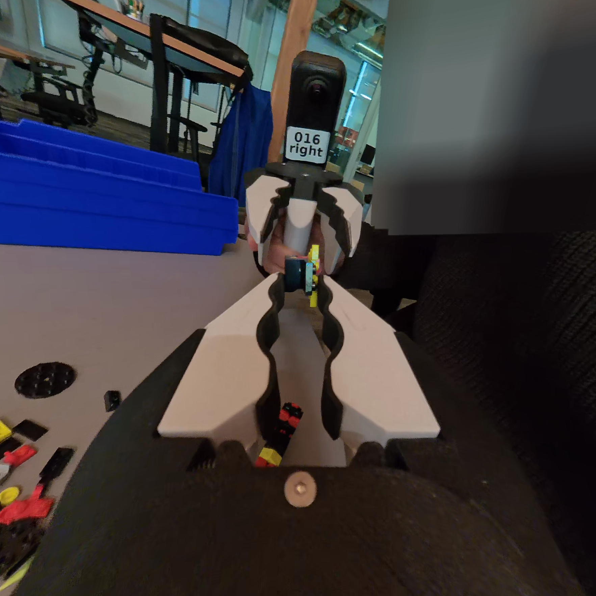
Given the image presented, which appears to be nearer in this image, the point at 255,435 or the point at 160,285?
the point at 255,435

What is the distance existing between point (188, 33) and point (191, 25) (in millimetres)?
5599

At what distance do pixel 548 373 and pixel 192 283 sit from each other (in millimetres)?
371

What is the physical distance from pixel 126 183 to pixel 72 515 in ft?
1.219

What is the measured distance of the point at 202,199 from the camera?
38.7cm

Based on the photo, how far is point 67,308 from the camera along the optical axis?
268mm

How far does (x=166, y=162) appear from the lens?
51.7 centimetres

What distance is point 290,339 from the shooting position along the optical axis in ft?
1.101

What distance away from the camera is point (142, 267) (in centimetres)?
36.7

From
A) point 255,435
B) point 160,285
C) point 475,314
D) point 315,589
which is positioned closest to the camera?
point 315,589

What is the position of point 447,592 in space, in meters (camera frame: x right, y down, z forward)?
(0.022, 0.043, 0.038)

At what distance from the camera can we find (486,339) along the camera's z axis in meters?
0.214

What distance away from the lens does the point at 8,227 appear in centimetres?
31.1

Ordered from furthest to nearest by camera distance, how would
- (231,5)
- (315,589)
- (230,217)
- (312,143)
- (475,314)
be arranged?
(231,5)
(230,217)
(312,143)
(475,314)
(315,589)

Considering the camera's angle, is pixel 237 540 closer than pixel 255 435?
Yes

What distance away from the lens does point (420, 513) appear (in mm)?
46

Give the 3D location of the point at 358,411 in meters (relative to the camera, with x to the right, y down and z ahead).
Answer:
(0.015, 0.029, 0.067)

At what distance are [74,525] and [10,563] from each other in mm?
141

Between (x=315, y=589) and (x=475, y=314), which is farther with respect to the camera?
(x=475, y=314)

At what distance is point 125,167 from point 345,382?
57.4 cm

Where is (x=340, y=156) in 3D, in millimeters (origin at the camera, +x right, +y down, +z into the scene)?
(763, -2484, 4851)

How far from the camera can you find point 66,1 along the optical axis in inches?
44.28

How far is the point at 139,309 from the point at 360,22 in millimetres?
5886
